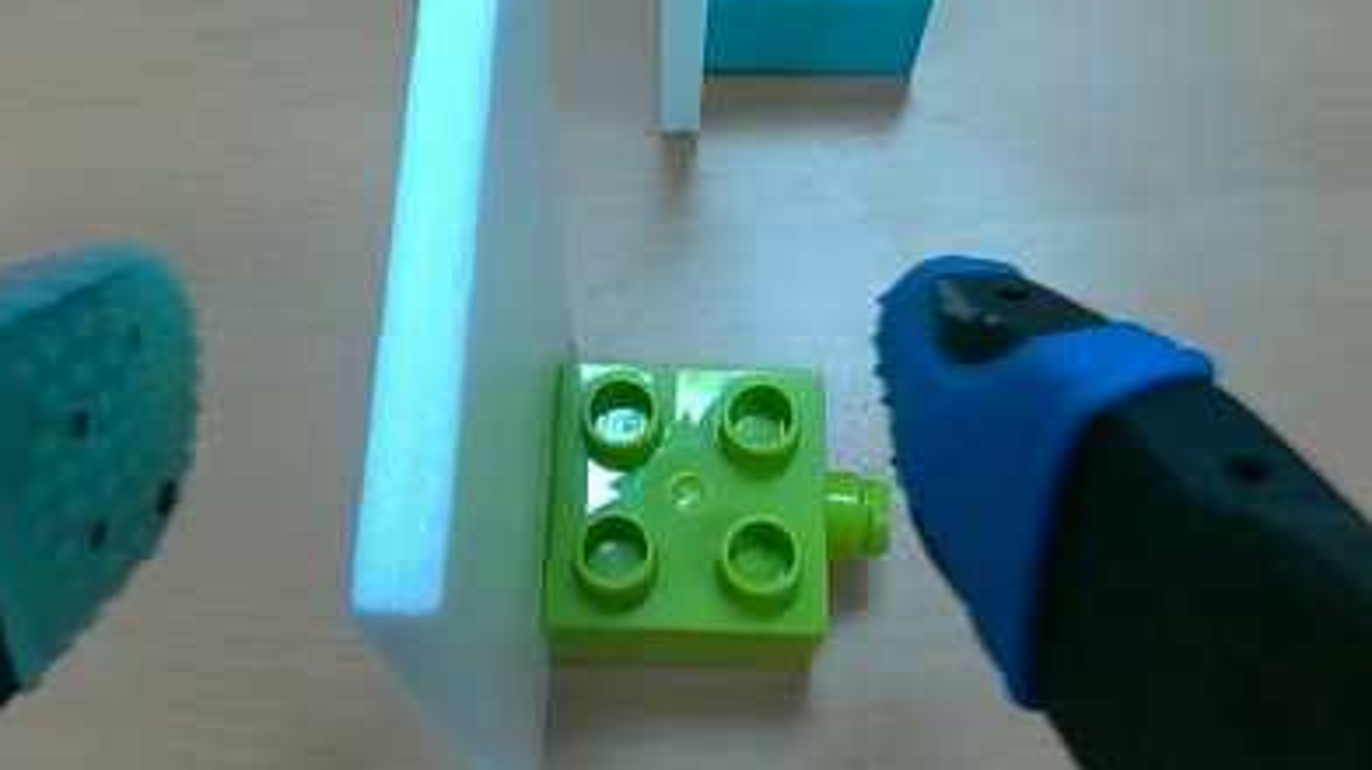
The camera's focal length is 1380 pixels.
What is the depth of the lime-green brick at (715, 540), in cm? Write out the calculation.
True size ≈ 3.5 cm
Edge pixels: (711, 660), (722, 369)
Size in pixels = √((722 - 711)² + (660 - 369)²) = 291 px
Distance from the camera = focal length × true size / size in pixels = 1380 × 3.5 / 291 = 16.6 cm
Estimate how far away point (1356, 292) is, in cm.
19.4
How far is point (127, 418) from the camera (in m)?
0.125
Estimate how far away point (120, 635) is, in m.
0.176
